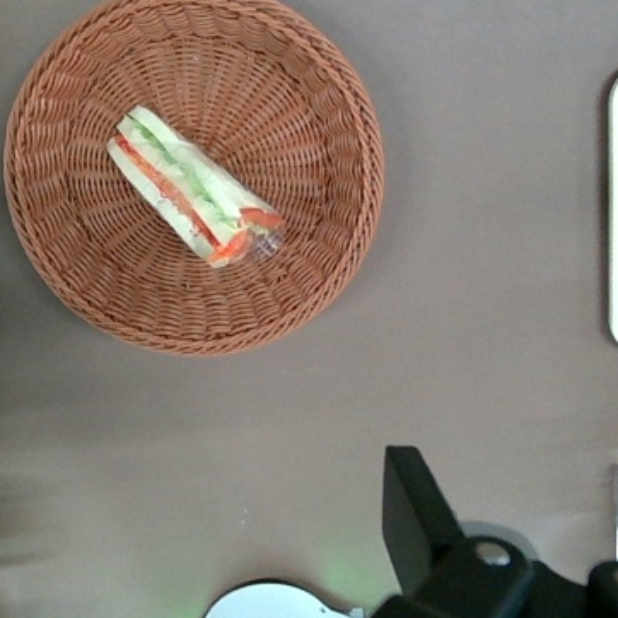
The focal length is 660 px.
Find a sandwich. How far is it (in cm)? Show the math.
Pixel: (192, 188)
Opposite edges: (167, 222), (215, 164)
Apparent size = √((215 − 167)² + (222 − 164)²) = 75 px
True size ≈ 5.4 cm
Distance = focal length × true size / apparent size = 660 × 5.4 / 75 = 47.5 cm
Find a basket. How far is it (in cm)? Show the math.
Pixel: (60, 260)
Opposite edges: (4, 169), (383, 169)
Apparent size = 383 − 4 = 379 px
True size ≈ 29.1 cm
Distance = focal length × true size / apparent size = 660 × 29.1 / 379 = 50.7 cm
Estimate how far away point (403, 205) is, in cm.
57.2
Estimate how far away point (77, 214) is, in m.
0.565
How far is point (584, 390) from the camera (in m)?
0.627
